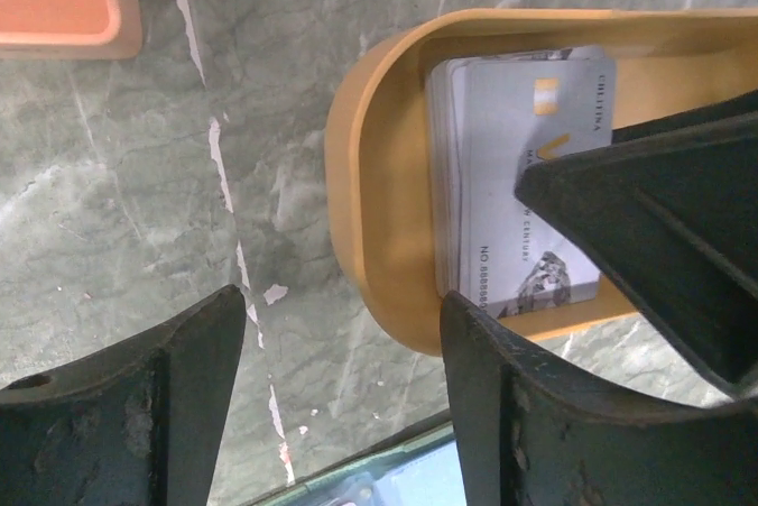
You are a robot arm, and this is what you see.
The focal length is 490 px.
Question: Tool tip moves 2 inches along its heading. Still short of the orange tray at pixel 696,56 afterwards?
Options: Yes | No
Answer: Yes

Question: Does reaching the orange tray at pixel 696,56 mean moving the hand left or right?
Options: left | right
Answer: right

